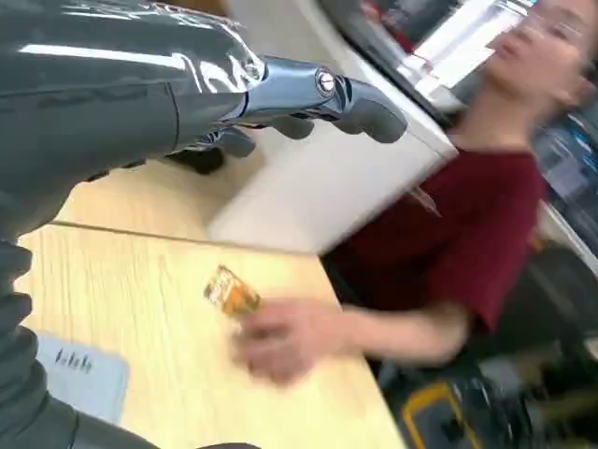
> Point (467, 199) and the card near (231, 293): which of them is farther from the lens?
point (467, 199)
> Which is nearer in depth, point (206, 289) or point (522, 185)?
point (206, 289)
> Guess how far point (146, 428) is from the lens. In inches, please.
10.3 in
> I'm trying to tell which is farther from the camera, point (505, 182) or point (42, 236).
point (505, 182)
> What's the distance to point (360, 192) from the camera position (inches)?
16.2 in
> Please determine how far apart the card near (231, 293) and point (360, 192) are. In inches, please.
6.4 in
